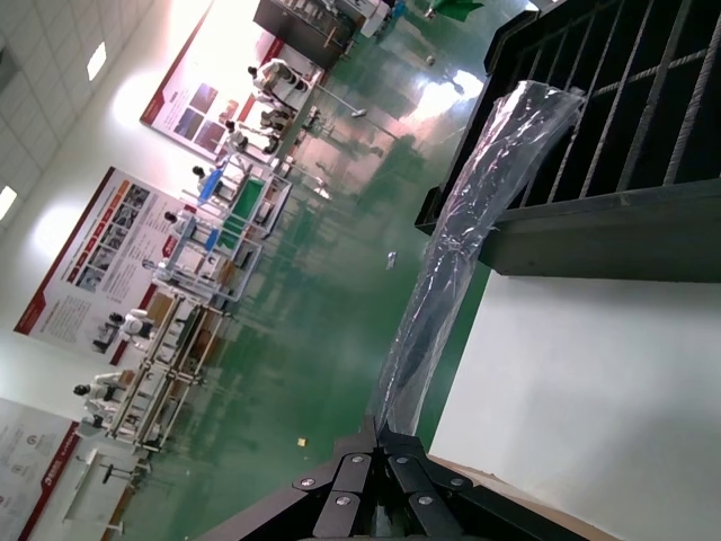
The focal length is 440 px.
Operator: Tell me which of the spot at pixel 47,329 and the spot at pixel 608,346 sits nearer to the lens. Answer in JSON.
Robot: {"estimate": "spot at pixel 608,346"}
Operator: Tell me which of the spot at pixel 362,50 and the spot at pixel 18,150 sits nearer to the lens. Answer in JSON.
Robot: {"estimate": "spot at pixel 18,150"}
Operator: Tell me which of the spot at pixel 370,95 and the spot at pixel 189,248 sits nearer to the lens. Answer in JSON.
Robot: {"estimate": "spot at pixel 370,95"}
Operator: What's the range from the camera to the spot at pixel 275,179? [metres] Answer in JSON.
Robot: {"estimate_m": 6.67}
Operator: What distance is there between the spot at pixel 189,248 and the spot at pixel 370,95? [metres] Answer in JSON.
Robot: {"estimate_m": 3.34}
